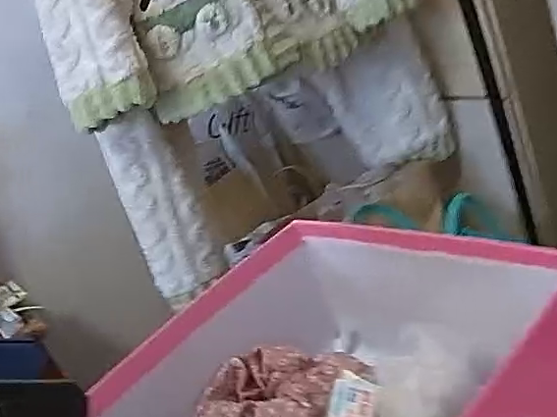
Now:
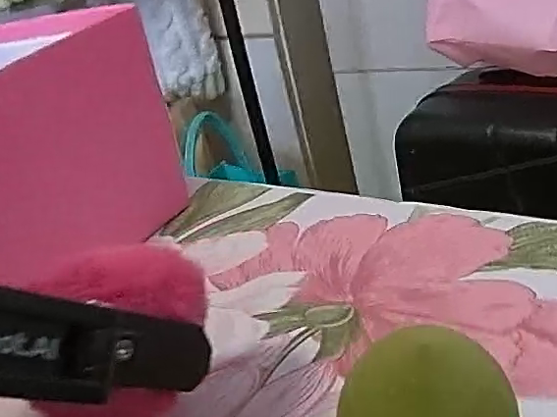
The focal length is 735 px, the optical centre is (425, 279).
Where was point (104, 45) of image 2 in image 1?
out of view
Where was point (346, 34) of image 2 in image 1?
out of view
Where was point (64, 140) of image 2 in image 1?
[536, 409]
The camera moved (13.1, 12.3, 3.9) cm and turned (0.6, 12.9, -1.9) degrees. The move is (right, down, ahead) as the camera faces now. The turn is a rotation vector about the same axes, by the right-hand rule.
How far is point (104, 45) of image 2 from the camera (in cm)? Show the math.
Match in image 1: out of view, so can't triangulate
Depth by eye ≈ 29.7 cm
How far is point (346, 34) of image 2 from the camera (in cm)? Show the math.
Match in image 1: out of view, so can't triangulate
Depth by eye ≈ 100.6 cm
